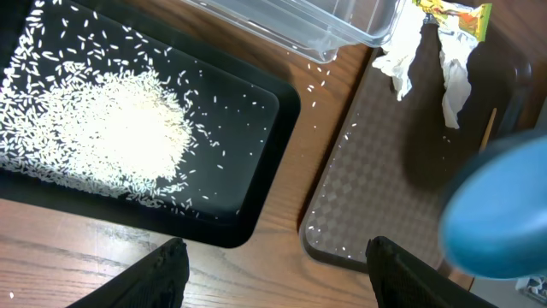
how far is the point at (373, 27) from the point at (353, 15) in real life
In cm, please. Roughly is fine. 3
camera to the point at (477, 257) distance pls
In cm, please. Roughly is fine. 35
Estimate the distance between the camera and the point at (127, 168). In cm, please. Roughly is fine. 28
Estimate how far from the lens the point at (452, 108) is. In cm, please. Roughly is fine. 42
Does the camera see the point at (437, 223) at a greater distance than the point at (353, 15)? True or false? true
Find the depth of the point at (331, 216). In cm, please. Roughly is fine. 38
Could you check if the point at (373, 27) is closer to the camera than 60 cm? True or false? true
